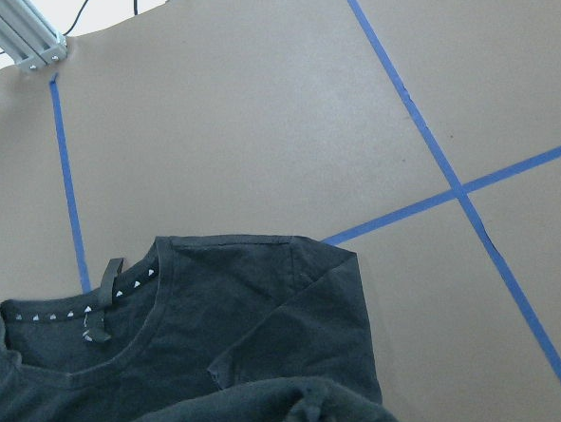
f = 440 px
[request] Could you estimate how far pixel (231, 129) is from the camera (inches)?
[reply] 19.9
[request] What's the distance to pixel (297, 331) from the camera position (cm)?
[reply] 41.2
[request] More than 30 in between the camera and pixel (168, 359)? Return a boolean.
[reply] False
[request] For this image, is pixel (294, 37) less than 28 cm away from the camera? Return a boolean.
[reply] False
